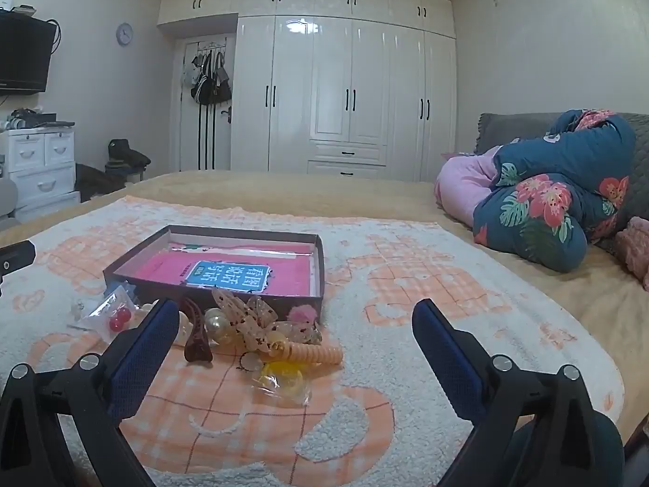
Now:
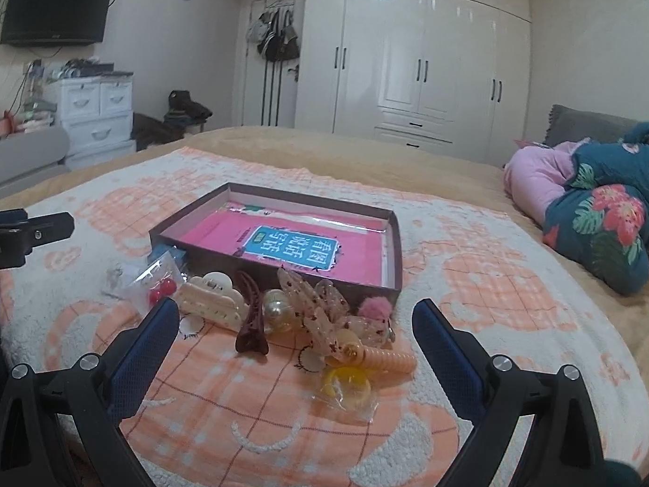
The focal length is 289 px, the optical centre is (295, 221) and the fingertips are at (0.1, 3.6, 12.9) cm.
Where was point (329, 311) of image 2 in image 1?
[259, 319]
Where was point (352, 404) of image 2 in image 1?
[287, 391]
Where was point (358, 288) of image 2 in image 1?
[284, 300]
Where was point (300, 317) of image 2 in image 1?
[234, 326]
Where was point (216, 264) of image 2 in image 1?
[164, 293]
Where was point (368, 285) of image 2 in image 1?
[293, 297]
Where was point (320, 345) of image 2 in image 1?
[250, 342]
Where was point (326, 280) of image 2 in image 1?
[256, 296]
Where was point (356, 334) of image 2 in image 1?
[283, 334]
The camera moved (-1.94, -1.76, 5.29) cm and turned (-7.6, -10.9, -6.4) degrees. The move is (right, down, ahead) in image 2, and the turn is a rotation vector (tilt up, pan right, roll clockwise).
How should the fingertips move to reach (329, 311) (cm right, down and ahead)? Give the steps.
In image 1: (259, 319)
Lens distortion: small
Without the rotation = (259, 319) rotated by (7.6, 10.9, 6.4) degrees = (306, 276)
Shift in y = 276 - 311 = -35 px
Pixels from centre = 276 - 221 = 55 px
Depth = (focal length * move down - pixels from centre * move ahead) / shift = (289 * (-1.76) - 55 * 5.29) / (-35) = (-508.64 - 290.95) / (-35) = -799.59 / (-35) = 22.8 cm
Right of the camera ~ 2.8 cm
Down from the camera ~ 7.4 cm
Offset = (right, down, depth) - fingertips = (2.8, 7.4, 22.8) - (0.1, 3.6, 12.9) = (2.7, 3.8, 9.9) cm
Between the fingers? no
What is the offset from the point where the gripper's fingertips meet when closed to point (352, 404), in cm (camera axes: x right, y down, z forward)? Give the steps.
In image 1: (287, 391)
Lens distortion: too large to triangulate
Estimated depth ~ 17.3 cm
Right of the camera ~ 4.1 cm
Down from the camera ~ 13.1 cm
Offset = (right, down, depth) - fingertips = (4.1, 13.1, 17.3) - (0.1, 3.6, 12.9) = (4.0, 9.5, 4.4) cm
Between the fingers? no
